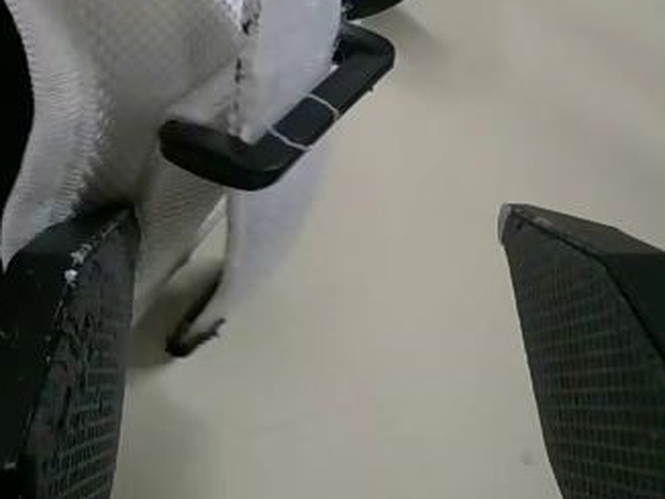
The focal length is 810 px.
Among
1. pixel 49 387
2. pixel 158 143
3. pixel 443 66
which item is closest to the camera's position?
pixel 49 387

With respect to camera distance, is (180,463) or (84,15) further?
(180,463)

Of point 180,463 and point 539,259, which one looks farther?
point 180,463

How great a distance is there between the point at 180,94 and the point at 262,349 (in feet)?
0.239

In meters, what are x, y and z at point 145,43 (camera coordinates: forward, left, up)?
(0.083, 0.020, 0.022)

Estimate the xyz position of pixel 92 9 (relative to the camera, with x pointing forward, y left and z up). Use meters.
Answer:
(0.079, 0.025, 0.025)

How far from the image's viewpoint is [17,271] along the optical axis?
0.253 ft

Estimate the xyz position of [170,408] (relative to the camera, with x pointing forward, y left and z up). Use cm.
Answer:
(14.0, 2.8, -2.7)

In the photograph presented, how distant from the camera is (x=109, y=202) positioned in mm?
97

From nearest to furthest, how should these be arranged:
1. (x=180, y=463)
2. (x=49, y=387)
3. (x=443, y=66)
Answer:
1. (x=49, y=387)
2. (x=180, y=463)
3. (x=443, y=66)

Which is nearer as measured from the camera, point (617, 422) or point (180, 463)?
point (617, 422)

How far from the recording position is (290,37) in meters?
0.077

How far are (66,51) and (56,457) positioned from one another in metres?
0.040

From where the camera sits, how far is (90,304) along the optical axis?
0.266 feet

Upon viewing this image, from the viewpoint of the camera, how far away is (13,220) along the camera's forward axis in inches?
3.71

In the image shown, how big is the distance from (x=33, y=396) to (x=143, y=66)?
0.039 meters

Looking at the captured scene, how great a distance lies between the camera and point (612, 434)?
0.255 feet

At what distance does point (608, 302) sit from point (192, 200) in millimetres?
57

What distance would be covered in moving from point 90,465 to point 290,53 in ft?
0.144

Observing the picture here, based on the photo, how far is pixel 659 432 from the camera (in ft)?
0.227

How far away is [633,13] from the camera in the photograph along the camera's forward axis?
258 millimetres

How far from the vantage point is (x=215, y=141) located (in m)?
0.080
